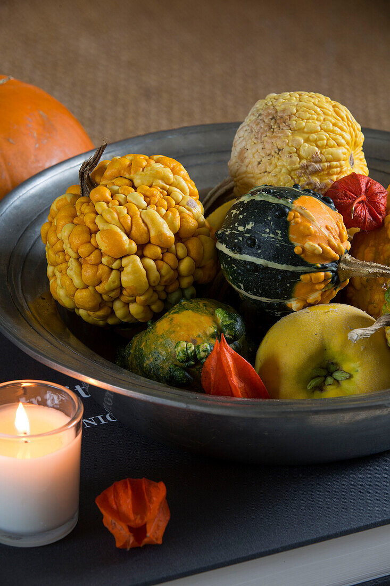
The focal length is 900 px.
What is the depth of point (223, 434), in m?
0.488
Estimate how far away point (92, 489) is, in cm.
50.1
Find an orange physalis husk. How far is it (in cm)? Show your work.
Pixel: (134, 511)
Edge pixels: (112, 485), (161, 543)
Apparent size = sqrt((161 - 112)^2 + (543 - 485)^2) = 76 px
Real size ≈ 4.0 cm
Distance = focal length * real size / apparent size = 900 * 4.0 / 76 = 47.4 cm
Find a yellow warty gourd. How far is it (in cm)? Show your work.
Pixel: (127, 241)
Edge pixels: (58, 300), (193, 185)
Apparent size = sqrt((193 - 58)^2 + (300 - 185)^2) = 177 px
Real size ≈ 11.0 cm
Distance = focal length * real size / apparent size = 900 * 11.0 / 177 = 55.9 cm
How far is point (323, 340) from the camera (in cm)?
52.1
